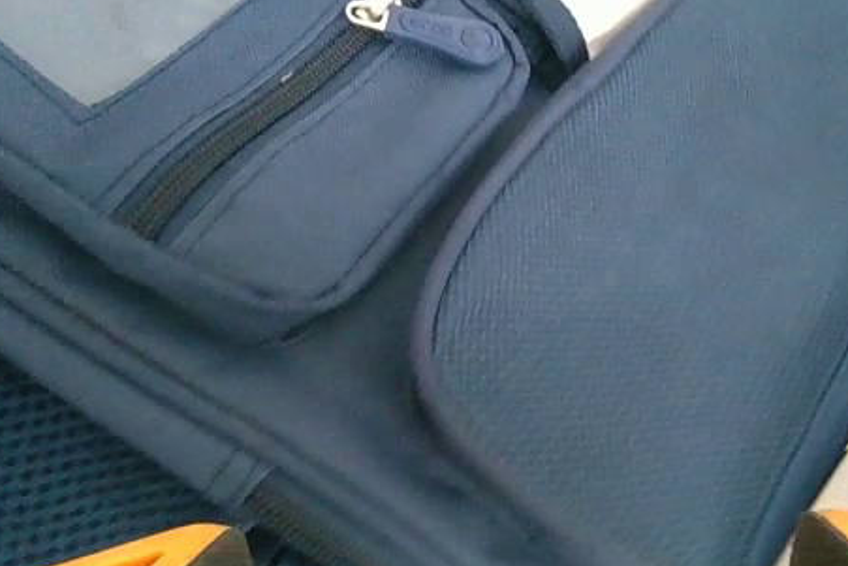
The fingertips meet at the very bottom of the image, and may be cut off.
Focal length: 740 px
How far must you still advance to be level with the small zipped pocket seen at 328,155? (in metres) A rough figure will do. 0.11
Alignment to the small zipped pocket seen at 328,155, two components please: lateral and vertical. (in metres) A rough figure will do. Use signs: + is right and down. -0.05, -0.02
